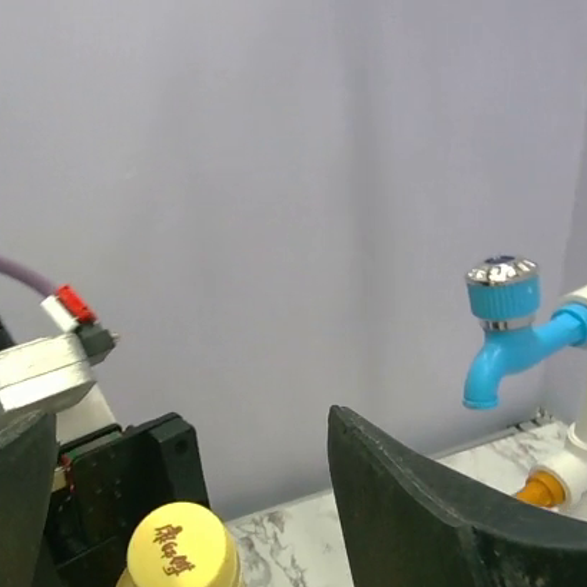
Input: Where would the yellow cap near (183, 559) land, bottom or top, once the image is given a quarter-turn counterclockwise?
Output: bottom
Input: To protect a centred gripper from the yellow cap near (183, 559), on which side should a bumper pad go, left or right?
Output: left
